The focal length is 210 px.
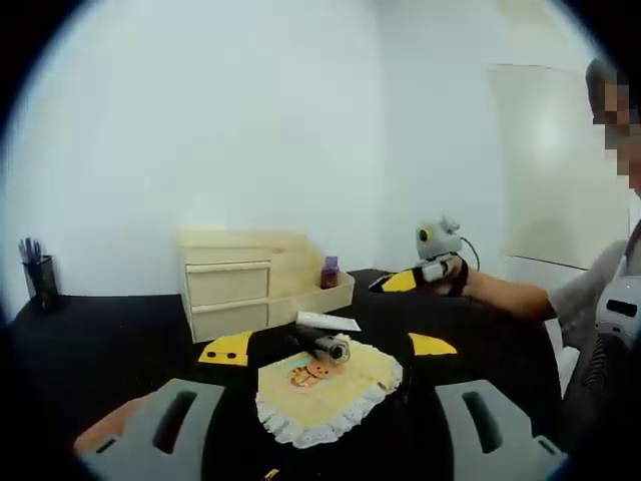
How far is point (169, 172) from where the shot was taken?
35.1 centimetres

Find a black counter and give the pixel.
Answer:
(110, 342)

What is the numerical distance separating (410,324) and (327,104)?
695 mm

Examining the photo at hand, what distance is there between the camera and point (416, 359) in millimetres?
77

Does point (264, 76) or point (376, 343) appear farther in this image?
point (264, 76)

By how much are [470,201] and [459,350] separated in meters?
0.531

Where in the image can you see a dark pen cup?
(40,281)

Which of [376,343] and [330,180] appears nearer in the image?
[376,343]

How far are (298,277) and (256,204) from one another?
0.216 metres

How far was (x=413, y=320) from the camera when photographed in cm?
40.0

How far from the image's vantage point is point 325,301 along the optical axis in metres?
0.413

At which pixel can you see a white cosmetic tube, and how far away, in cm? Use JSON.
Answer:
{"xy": [328, 321], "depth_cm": 35.3}

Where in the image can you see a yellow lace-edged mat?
(326, 386)

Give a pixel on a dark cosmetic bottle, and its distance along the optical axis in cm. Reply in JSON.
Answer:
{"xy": [318, 344], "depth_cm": 22.7}

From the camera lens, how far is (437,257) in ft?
1.051

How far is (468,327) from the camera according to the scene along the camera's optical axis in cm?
34.9

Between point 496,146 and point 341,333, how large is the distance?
0.761m

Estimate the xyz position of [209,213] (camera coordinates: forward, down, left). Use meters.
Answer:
(0.433, -0.061, 0.263)

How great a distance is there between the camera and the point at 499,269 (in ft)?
1.708

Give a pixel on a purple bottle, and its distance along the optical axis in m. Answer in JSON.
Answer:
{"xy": [330, 272], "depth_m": 0.462}

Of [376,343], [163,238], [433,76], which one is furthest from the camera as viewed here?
[433,76]

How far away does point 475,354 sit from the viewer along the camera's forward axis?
0.251 metres

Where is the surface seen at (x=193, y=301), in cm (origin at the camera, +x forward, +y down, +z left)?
(23.9, 8.2, 17.7)
